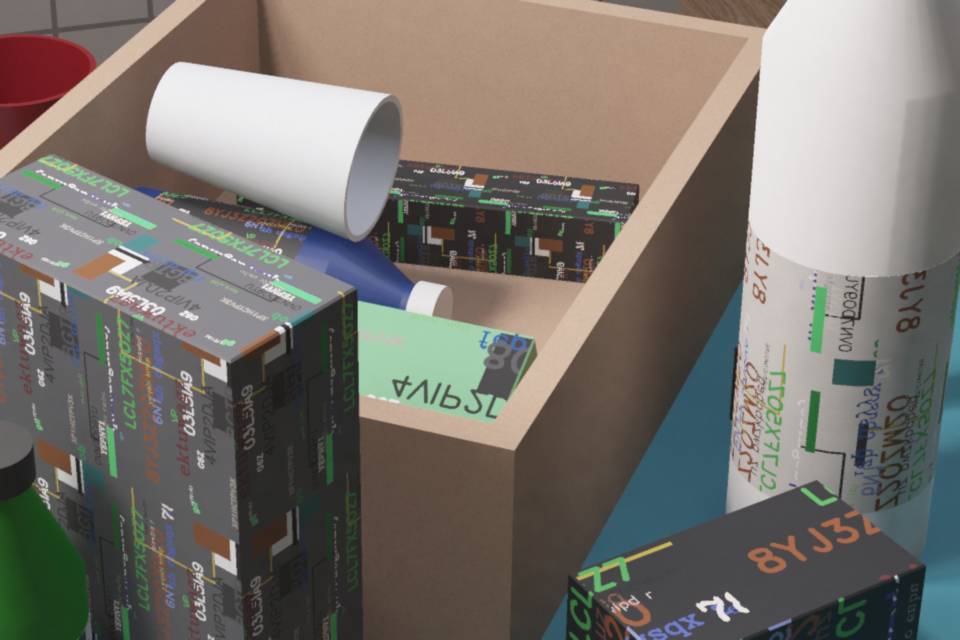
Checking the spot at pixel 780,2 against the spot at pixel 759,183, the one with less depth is the spot at pixel 759,183.
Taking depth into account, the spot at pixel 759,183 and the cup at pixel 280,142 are 25.1 cm apart.
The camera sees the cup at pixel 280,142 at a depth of 113.1 cm.
